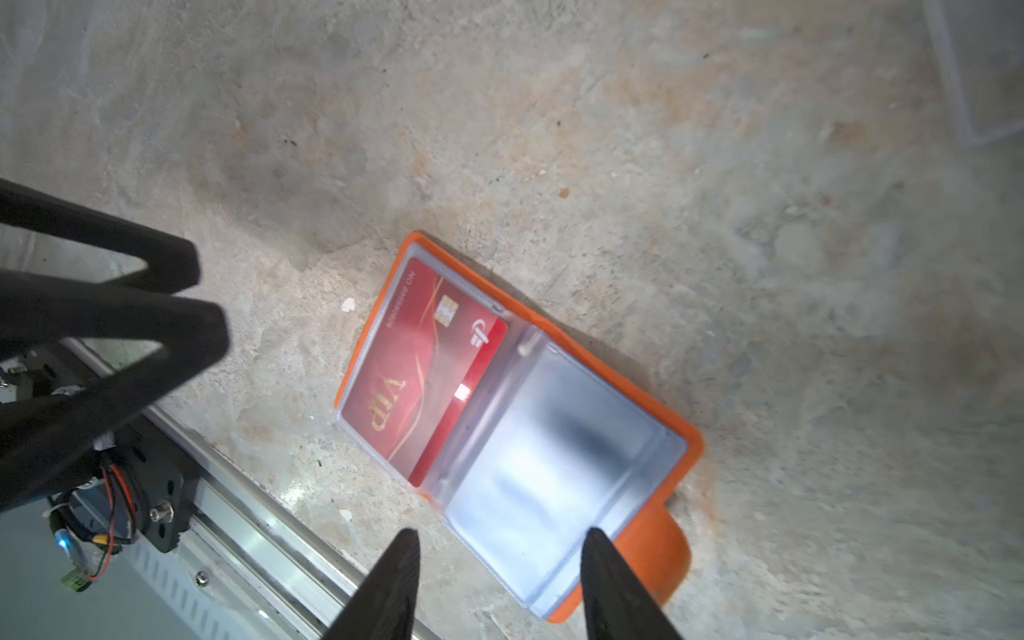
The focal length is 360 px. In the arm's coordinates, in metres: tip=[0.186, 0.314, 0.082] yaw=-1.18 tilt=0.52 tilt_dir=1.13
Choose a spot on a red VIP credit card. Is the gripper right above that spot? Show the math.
Red VIP credit card: pixel (422, 376)
Going straight down, the gripper lands at: (540, 463)
Error right in the image ≈ -0.054 m
Error up in the image ≈ 0.031 m
Image right, in the arm's axes = (cos(yaw), sin(yaw)) = (cos(-1.18), sin(-1.18)) = (0.381, -0.925)
Image up, in the arm's axes = (-sin(yaw), cos(yaw)) = (0.925, 0.381)
Move = error right × image right + error up × image up = -0.054 × (0.381, -0.925) + 0.031 × (0.925, 0.381) = (0.008, 0.062) m
Goal = tip + move = (0.186, 0.314) + (0.008, 0.062) = (0.194, 0.376) m
Distance to move = √(0.008² + 0.062²) = 0.063 m
Lined up (within 0.02 m)? 0.063 ≥ 0.02, so no
